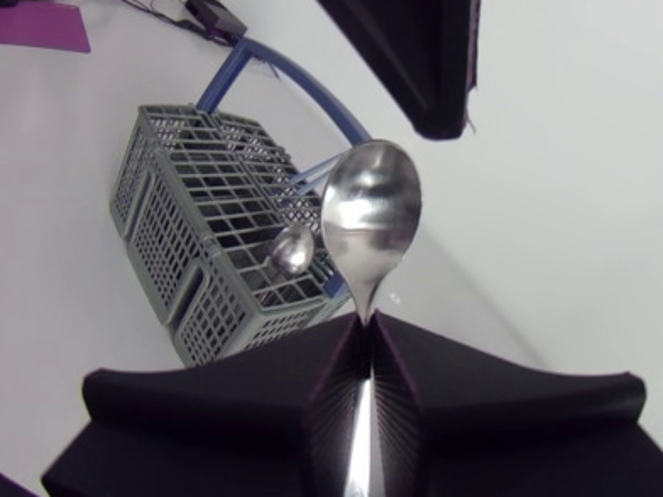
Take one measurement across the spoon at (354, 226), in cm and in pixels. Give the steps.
Physical size ≈ 2.4 cm
Edge pixels: (320, 218), (412, 241)
Apparent size = √((412 − 320)² + (241 − 218)²) = 95 px
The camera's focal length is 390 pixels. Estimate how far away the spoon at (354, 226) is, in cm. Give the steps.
Depth = focal length × physical size ÷ apparent size = 390 × 2.4 ÷ 95 = 9.9 cm
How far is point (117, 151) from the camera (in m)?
0.390
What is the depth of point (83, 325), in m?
0.230
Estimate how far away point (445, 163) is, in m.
0.795
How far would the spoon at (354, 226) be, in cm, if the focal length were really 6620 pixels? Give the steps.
Depth = focal length × physical size ÷ apparent size = 6620 × 2.4 ÷ 95 = 167.2 cm
